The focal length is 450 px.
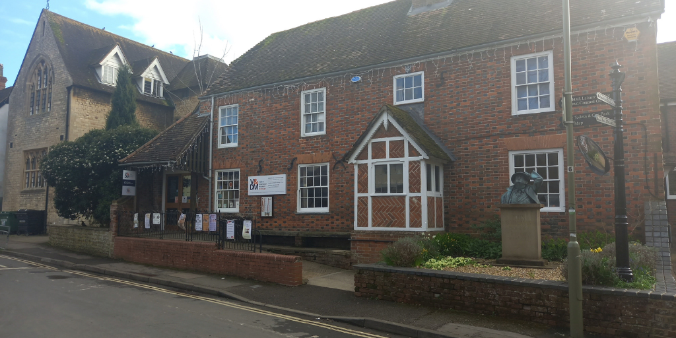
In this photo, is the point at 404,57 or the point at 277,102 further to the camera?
the point at 277,102

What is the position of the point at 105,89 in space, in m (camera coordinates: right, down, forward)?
(-13.79, -4.72, 26.78)

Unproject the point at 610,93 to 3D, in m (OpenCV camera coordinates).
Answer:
(4.39, -1.22, 7.29)

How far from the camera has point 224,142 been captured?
726 inches

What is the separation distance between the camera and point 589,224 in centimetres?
1138

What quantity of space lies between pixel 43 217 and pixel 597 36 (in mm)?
27425

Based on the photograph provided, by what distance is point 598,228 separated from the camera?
36.9 ft

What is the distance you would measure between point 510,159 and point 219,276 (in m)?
8.71

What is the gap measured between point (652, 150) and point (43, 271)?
1703 centimetres

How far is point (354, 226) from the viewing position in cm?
1316

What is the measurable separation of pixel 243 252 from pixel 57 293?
4.38 meters

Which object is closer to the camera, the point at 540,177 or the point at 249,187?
the point at 540,177

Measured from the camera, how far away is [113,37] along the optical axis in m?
31.5

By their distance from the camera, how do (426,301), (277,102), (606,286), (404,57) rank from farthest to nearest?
(277,102) > (404,57) > (426,301) > (606,286)

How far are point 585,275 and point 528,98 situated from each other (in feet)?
21.1

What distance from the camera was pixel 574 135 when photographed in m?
11.7

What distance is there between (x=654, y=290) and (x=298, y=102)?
12.3 m

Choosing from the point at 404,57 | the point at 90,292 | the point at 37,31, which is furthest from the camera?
the point at 37,31

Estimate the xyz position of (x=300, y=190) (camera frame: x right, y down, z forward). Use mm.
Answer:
(-1357, 767, 16156)

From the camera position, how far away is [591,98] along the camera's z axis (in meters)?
6.96

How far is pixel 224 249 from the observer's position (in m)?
13.0

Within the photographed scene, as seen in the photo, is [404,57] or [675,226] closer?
[404,57]

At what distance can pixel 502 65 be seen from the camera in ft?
42.1
